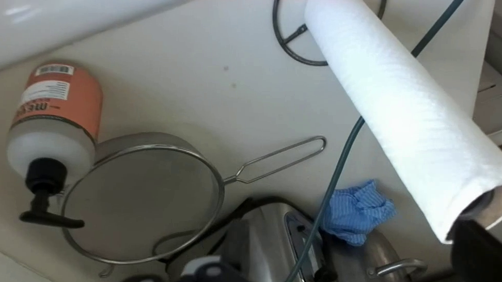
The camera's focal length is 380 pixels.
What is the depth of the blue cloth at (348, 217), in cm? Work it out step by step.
Real span: about 11.0 cm
Endpoints: (331, 234), (377, 190)
Span in pixels = sqrt((377 - 331)^2 + (234 - 190)^2) = 64 px
Depth = focal length * real span / span in pixels = 380 * 11.0 / 64 = 65.3 cm
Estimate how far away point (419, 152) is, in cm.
22.6
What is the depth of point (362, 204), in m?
0.63
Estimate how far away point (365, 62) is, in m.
0.29
